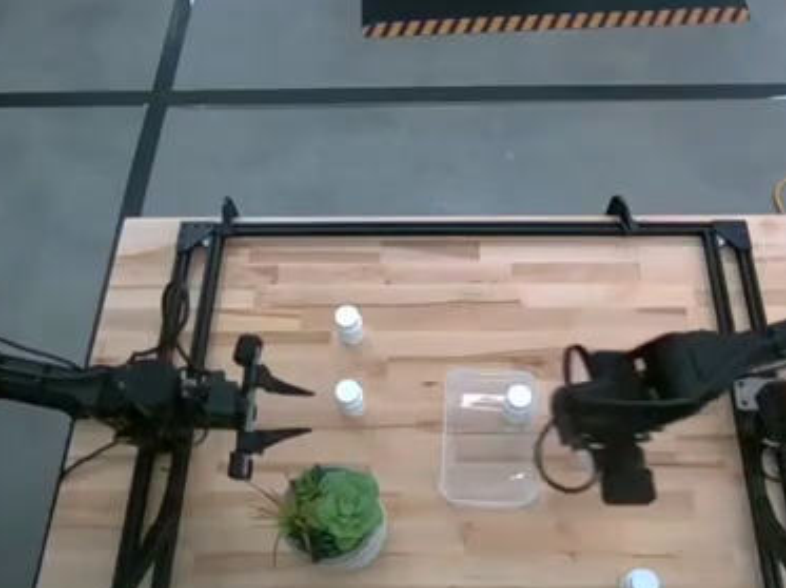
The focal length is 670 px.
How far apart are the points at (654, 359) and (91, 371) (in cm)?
68.9
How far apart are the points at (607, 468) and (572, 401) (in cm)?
14.1
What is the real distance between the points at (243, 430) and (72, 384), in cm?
22.2
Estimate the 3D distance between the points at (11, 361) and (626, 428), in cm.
76.1
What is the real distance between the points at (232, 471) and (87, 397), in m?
0.206
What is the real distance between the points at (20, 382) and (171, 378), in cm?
21.6
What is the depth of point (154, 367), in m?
0.796
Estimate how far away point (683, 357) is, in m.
0.635
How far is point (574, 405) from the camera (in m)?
0.672
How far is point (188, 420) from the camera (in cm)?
86.0
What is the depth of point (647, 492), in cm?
76.0
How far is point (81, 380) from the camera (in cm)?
85.4
